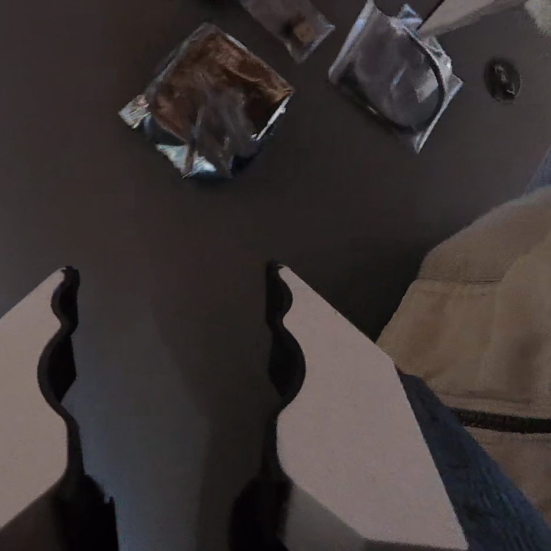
depth from camera for point (451, 103)
Round it.
Point (451, 103) sits about 39cm away.
depth from camera for point (72, 181)
Round it.
Point (72, 181) sits about 26cm away.
depth from camera for point (277, 290)
Round it.
Point (277, 290) sits about 13cm away.
depth from camera for point (467, 93)
Round it.
Point (467, 93) sits about 40cm away.
